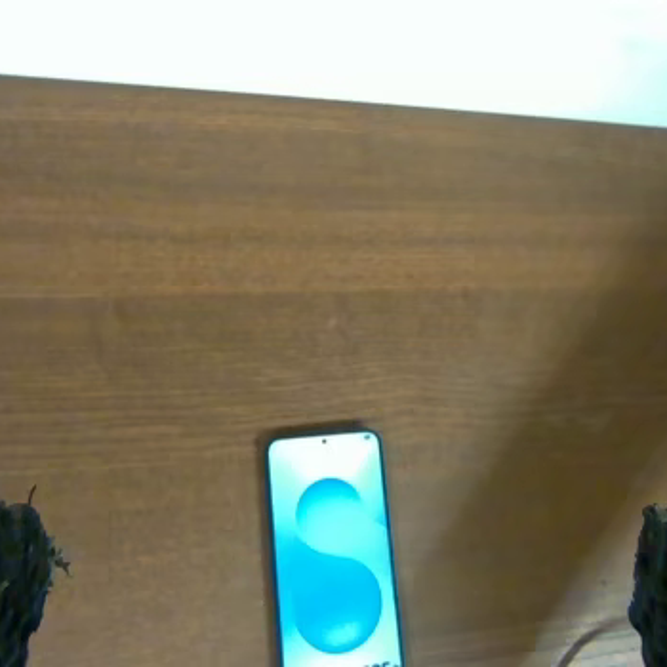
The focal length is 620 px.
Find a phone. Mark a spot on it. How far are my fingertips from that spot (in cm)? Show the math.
Where the fingertips would meet: at (347, 544), depth ≈ 9.5 cm
Phone: at (334, 561), depth ≈ 38.1 cm
Ahead = object depth − fingertip depth = 38.1 − 9.5 = 28.6 cm
Right of the fingertips ≈ -1.1 cm
Down from the fingertips ≈ 11.2 cm
Straight-line distance = √(ahead² + right² + down²) = √(28.6² + (-1.1)² + 11.2²) = 30.7 cm
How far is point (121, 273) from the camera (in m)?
0.393
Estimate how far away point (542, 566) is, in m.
0.429
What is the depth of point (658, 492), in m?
0.470
